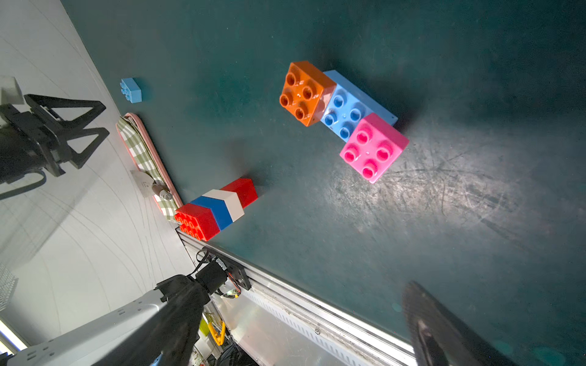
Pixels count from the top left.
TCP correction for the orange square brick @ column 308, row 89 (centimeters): right by 0.8, up by 7.7
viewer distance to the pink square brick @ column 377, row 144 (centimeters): 13.4
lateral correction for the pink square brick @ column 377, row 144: right
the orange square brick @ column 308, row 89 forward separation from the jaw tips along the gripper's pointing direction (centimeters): 9.7
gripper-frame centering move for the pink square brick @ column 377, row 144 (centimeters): right by 5.2, up by 4.8
